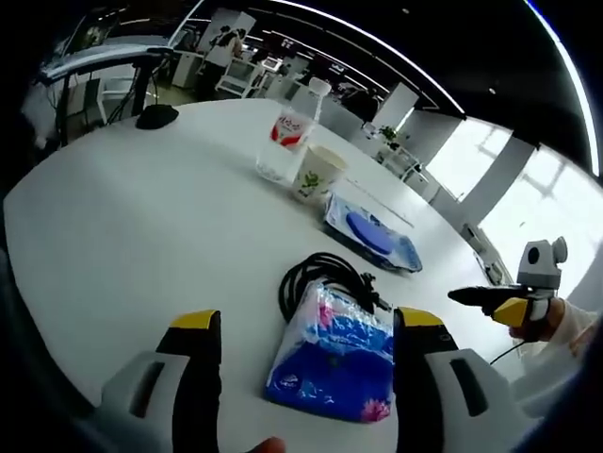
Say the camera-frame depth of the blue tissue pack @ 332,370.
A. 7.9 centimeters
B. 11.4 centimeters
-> B
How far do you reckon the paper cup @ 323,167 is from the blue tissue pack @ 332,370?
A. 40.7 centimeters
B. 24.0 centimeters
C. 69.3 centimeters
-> B
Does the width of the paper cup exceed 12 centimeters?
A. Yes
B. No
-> B
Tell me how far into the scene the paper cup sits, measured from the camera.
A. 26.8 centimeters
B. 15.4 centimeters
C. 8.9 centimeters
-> A
